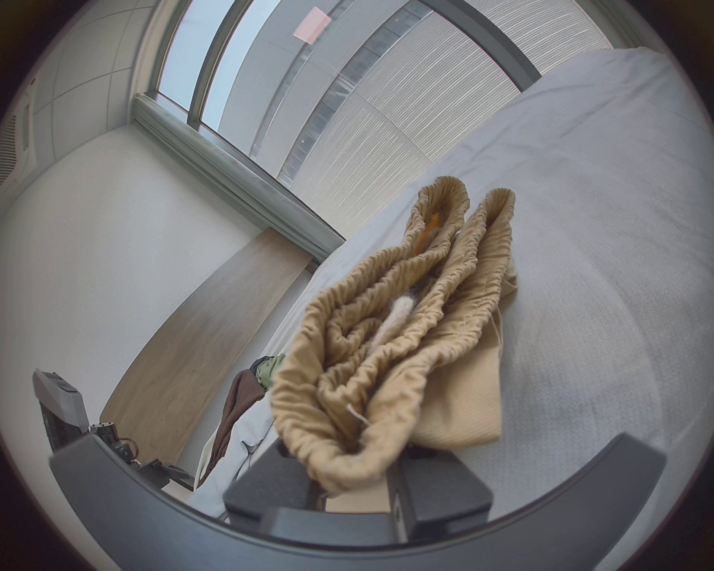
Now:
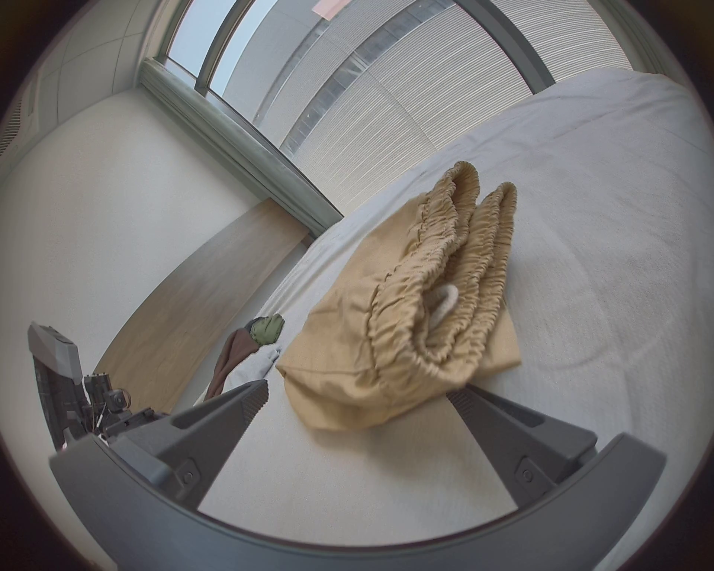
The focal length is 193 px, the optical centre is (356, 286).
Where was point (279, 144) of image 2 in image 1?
[277, 172]
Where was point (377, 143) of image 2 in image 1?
[371, 162]
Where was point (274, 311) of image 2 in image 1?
[279, 349]
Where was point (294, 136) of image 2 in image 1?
[291, 162]
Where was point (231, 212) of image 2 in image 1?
[232, 245]
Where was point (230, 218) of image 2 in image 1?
[232, 250]
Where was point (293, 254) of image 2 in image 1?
[299, 282]
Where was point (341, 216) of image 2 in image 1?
[343, 240]
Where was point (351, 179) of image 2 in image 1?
[349, 201]
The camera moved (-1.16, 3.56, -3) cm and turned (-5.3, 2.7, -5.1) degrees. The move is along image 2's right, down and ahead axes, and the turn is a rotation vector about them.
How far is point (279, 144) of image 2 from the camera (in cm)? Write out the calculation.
Same point in image 1: (277, 172)
Lens distortion: too large to triangulate
Depth ≈ 107.7 cm
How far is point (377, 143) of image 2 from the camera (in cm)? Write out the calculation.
Same point in image 1: (371, 162)
Lens distortion: too large to triangulate
Depth ≈ 90.0 cm
